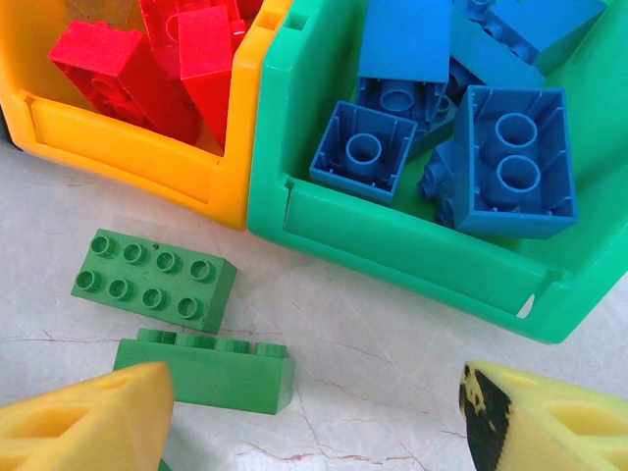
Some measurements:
distance camera the green bin at pixel (x=392, y=221)
A rough figure will do. Spell it out.
Answer: Five inches
how far away is point (x=441, y=82) from the green bin at pixel (x=392, y=221)
A rough figure will do. Spell it out.
Answer: Two inches
What distance separates point (x=213, y=235) from point (x=499, y=22)? A rough figure will do. Spell it out.
Answer: Six inches
